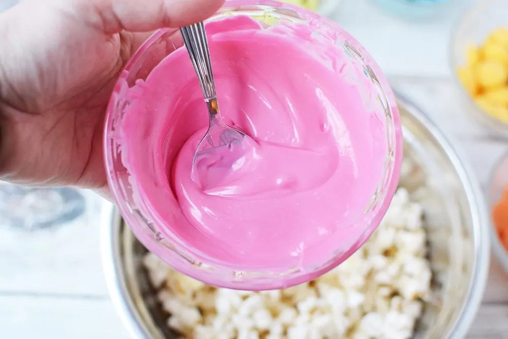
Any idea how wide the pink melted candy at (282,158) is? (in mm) around 112 mm
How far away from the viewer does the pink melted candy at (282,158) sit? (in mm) around 325 mm
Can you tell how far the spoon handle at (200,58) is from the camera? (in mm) around 299 mm
